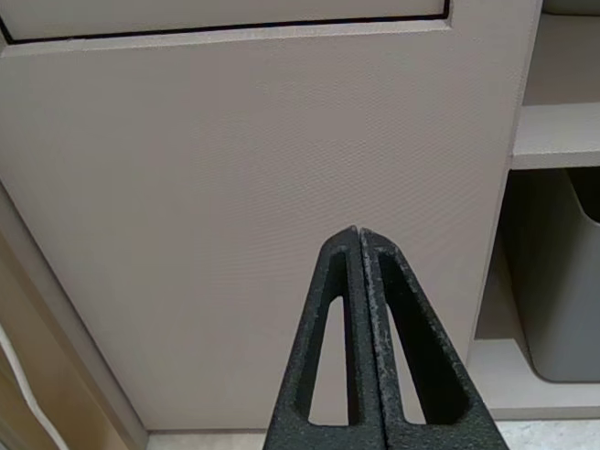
Measured in 3D, the distance from the spot at (61, 75) to the spot at (495, 180) is 33.2 cm.
The spot at (495, 180) is at a depth of 47.7 cm.
The spot at (107, 393) has a depth from the camera of 68.6 cm.
In camera coordinates, the spot at (537, 325) has a depth of 74.3 cm.
